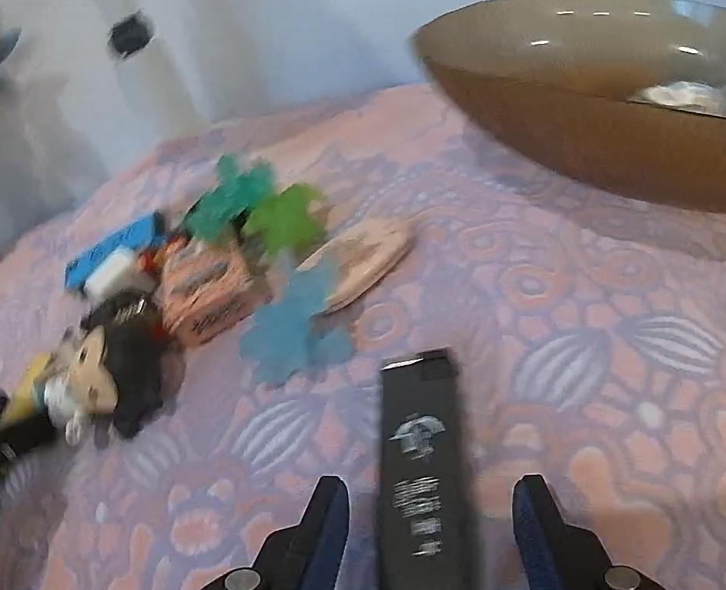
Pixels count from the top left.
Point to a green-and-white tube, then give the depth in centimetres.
Green-and-white tube not found.
Is a doll visible? True or false?
True.
